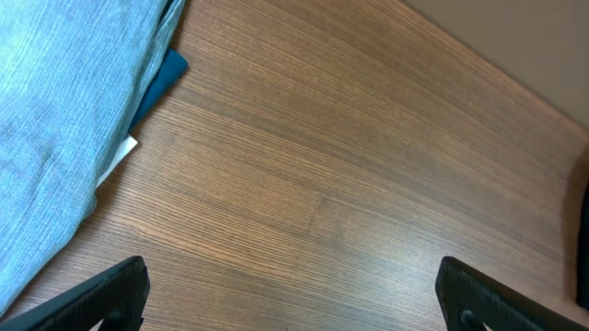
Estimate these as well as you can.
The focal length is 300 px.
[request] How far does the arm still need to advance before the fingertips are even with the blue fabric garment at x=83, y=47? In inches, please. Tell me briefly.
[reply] Roughly 7.4 inches.
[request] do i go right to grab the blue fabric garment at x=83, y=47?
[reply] no
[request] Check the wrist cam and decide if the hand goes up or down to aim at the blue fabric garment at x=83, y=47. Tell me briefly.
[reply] The answer is up.
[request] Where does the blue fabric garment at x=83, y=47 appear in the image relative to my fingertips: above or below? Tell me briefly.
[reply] The blue fabric garment at x=83, y=47 appears above the fingertips in the image.
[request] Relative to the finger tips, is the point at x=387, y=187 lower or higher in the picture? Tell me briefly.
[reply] The point at x=387, y=187 is higher in the picture.
